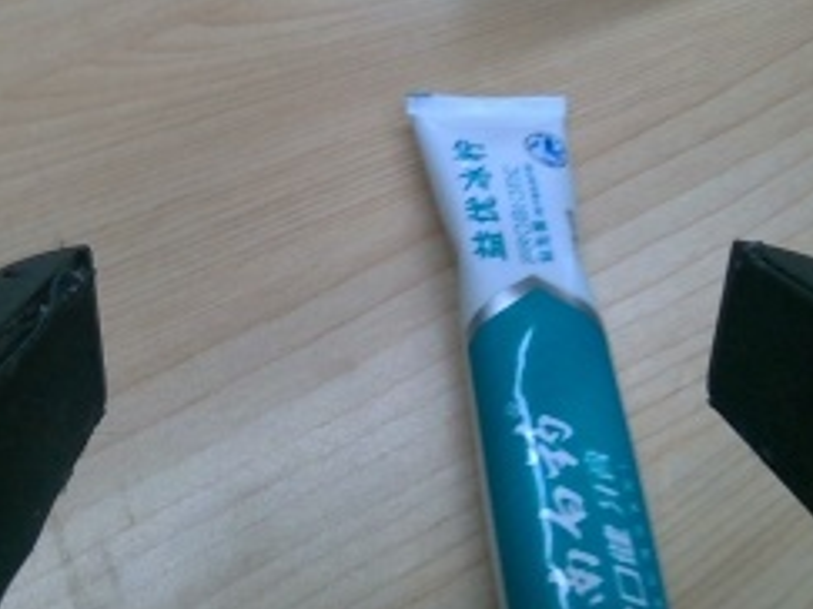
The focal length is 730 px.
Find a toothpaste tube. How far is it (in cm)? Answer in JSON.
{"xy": [570, 527], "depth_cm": 14.2}
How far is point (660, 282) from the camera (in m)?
0.191
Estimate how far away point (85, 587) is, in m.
0.159
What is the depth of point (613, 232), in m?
0.198
